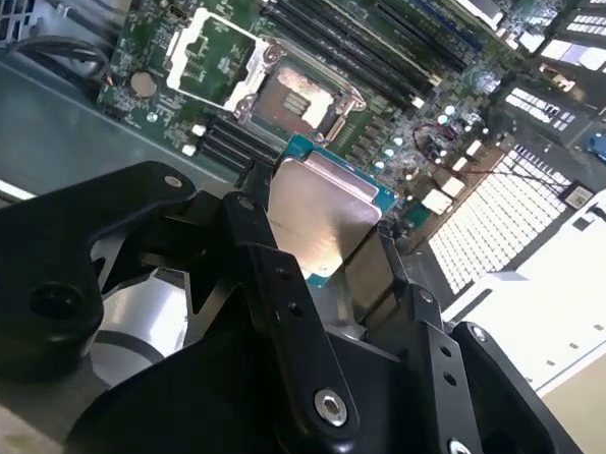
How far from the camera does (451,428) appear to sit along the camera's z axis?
0.071 m

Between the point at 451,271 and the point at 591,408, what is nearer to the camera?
the point at 451,271

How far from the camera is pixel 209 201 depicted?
4.41 inches

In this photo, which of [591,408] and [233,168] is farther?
[591,408]

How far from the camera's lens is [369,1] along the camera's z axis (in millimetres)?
300

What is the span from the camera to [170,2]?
0.978 feet

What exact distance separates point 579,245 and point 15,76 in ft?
1.374

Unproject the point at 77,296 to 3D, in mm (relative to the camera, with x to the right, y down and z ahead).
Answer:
(-36, 11, 64)

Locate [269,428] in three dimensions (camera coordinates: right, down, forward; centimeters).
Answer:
(-0.5, 3.2, 6.4)

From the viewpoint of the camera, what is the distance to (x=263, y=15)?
30.0 cm

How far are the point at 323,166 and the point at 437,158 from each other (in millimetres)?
256

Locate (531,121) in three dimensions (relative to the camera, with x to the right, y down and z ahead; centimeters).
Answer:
(16.6, -7.7, 28.9)

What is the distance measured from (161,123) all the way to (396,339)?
309 mm

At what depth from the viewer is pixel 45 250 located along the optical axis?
2.68 inches

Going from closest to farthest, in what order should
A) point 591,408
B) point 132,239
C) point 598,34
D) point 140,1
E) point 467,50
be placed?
point 132,239
point 598,34
point 140,1
point 467,50
point 591,408

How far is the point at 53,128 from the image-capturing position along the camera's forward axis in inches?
11.45

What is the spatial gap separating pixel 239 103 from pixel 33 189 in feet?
0.545

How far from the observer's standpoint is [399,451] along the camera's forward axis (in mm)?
69

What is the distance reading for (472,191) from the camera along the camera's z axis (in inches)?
13.48

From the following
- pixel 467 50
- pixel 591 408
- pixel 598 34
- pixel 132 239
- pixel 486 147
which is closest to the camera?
pixel 132 239

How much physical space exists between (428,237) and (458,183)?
5.5 centimetres

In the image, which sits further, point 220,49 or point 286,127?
point 286,127

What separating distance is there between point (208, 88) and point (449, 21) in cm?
19.8
